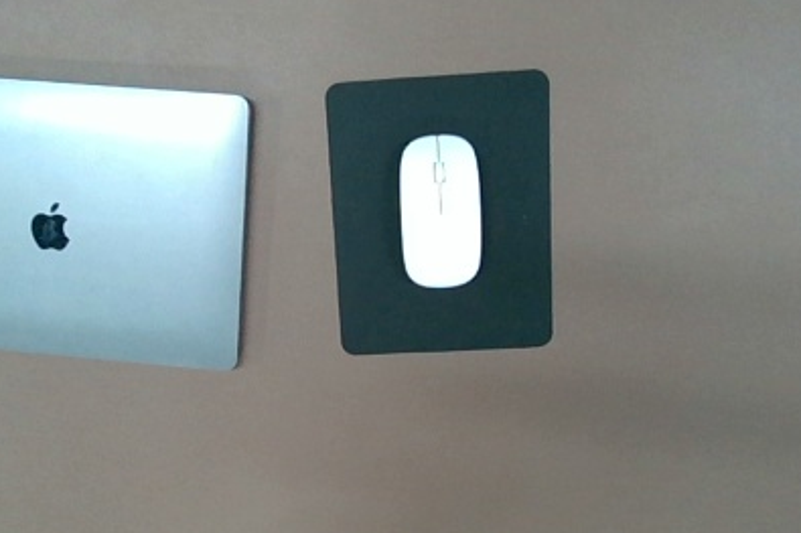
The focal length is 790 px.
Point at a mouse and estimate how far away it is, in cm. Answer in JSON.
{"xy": [441, 211], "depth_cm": 57.4}
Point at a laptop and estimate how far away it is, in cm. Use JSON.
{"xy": [53, 217], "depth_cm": 61.0}
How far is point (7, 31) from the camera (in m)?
0.590
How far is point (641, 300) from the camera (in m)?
0.604
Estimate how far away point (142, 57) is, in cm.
58.8
